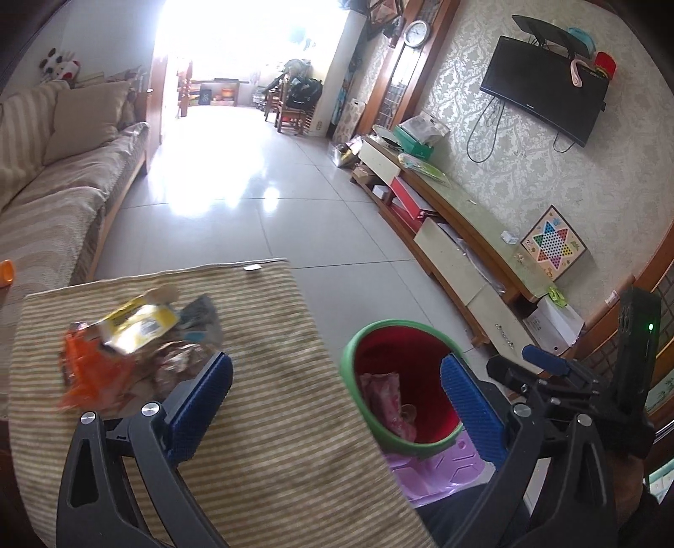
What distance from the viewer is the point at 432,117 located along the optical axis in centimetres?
154.4

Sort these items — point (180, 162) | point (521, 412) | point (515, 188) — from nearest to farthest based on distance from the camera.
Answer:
point (521, 412)
point (515, 188)
point (180, 162)

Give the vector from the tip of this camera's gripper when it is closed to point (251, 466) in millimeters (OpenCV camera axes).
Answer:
(-92, 161, 87)

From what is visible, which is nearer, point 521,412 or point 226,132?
point 521,412

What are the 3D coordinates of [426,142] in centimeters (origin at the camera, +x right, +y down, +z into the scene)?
(62.3, -98.9, 154.4)

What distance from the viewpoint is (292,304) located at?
1.276 ft

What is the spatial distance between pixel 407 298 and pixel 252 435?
1032mm

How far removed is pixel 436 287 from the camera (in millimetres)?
1308

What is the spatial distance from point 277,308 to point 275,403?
143 mm

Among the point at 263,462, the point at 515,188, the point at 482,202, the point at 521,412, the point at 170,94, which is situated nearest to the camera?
the point at 521,412

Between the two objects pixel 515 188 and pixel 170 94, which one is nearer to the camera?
pixel 515 188

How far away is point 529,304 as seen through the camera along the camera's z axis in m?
0.918

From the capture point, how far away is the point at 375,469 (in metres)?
0.249

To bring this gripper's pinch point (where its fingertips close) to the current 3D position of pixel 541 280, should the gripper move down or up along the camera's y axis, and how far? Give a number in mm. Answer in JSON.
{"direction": "up", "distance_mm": 52}

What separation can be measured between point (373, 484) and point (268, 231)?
1168 mm

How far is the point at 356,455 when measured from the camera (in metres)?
0.258

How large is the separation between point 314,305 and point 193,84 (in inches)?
164.70

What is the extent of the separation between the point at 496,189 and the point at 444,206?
453 millimetres

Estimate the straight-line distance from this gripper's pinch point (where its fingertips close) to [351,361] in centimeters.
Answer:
24.9

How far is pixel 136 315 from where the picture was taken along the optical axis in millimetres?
222

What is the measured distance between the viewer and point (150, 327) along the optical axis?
225mm

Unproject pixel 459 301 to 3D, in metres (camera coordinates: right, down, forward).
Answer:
(0.596, 0.083, 1.165)

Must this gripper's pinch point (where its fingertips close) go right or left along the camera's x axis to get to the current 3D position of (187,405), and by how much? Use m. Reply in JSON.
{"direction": "left", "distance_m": 0.050}

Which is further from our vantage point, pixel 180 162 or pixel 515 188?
pixel 180 162

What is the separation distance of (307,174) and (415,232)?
3.129ft

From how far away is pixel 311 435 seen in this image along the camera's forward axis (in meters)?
0.264

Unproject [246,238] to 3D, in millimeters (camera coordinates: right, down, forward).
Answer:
(-423, -213, 1142)
